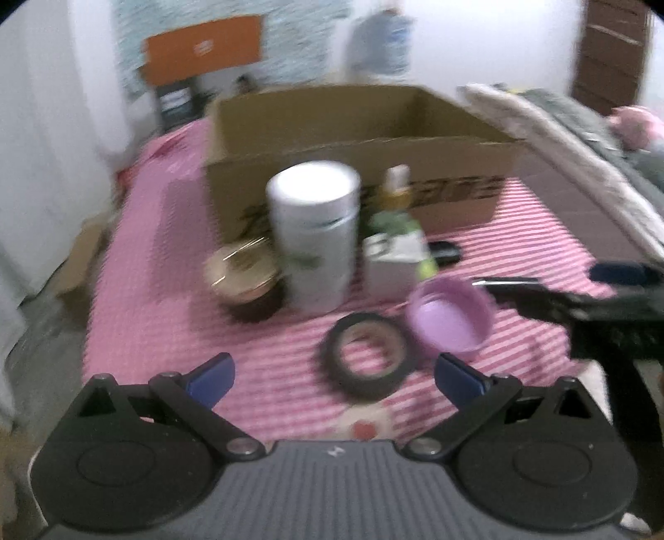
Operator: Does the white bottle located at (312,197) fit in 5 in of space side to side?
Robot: yes
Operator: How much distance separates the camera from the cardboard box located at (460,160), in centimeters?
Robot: ~25.0 cm
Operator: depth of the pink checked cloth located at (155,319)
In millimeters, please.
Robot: ~242 mm
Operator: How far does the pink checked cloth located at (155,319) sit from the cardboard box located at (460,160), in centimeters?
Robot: ~30.8 cm
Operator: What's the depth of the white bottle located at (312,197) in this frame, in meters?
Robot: ~0.171 m
